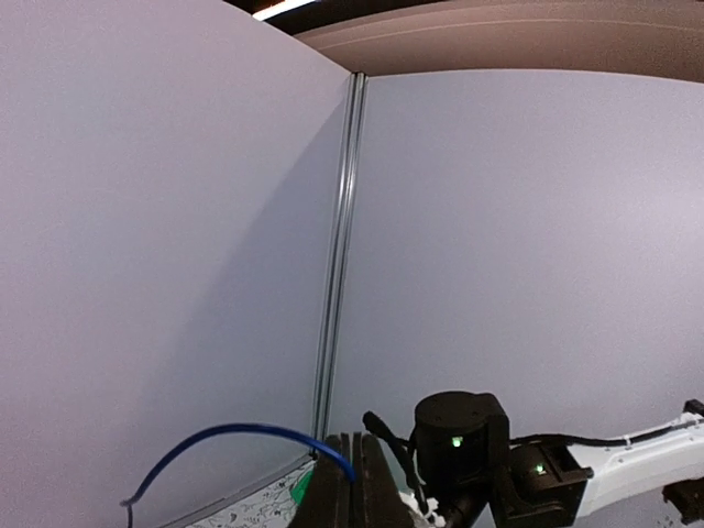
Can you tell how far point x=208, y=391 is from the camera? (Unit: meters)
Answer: Approximately 0.614 meters
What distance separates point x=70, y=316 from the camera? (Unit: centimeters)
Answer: Approximately 40.4 centimeters
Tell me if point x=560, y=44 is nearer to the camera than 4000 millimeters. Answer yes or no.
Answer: Yes
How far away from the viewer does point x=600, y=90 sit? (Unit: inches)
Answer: Approximately 20.5 inches
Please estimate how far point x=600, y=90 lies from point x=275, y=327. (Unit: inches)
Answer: Approximately 30.2 inches
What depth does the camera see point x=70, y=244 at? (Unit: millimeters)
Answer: Approximately 394 millimeters
